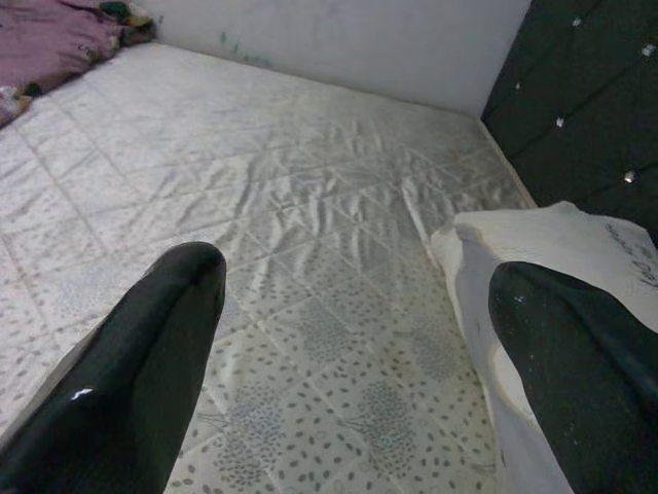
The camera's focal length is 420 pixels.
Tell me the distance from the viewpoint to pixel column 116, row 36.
The depth is 109.7 cm.
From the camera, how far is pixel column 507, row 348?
About 9.6 cm.
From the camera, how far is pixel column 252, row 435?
41.5 cm, roughly.
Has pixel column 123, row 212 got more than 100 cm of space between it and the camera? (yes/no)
no
